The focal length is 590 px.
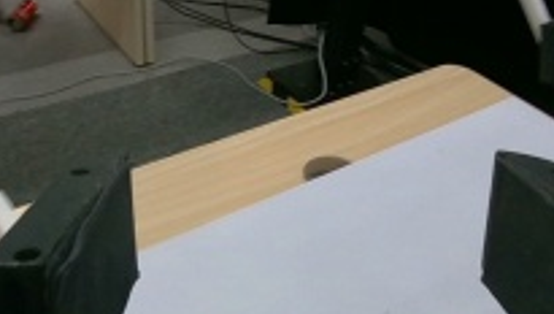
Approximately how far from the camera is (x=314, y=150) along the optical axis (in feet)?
1.672

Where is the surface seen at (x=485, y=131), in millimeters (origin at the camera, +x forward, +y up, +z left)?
(521, 23, -183)

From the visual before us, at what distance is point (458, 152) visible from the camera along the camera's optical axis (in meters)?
0.491

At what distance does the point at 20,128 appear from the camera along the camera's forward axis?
1528 mm

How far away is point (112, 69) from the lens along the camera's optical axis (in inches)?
71.00

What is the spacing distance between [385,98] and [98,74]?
4.476 ft

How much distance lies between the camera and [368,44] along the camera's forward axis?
1.779 metres

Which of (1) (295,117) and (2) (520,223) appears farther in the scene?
(1) (295,117)

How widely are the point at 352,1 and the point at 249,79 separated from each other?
415 mm

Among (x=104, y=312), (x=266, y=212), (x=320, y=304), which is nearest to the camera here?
(x=104, y=312)

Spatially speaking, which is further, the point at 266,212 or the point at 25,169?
the point at 25,169

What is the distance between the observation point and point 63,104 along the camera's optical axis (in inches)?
64.33

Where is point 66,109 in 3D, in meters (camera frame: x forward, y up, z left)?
(1.613, 0.132, 0.587)

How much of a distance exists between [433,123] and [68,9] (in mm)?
1848

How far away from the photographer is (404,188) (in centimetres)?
45.0

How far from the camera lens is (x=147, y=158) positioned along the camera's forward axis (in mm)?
1476

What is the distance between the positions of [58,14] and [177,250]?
6.224ft

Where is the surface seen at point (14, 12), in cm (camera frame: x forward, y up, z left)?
(195.7, 49.2, 89.2)

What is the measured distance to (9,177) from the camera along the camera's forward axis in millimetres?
1376

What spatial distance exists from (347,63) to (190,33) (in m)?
0.613

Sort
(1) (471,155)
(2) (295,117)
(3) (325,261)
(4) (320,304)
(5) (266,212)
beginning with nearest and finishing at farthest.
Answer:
1. (4) (320,304)
2. (3) (325,261)
3. (5) (266,212)
4. (1) (471,155)
5. (2) (295,117)

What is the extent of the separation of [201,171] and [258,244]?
10.7 cm

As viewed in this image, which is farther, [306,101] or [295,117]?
[306,101]
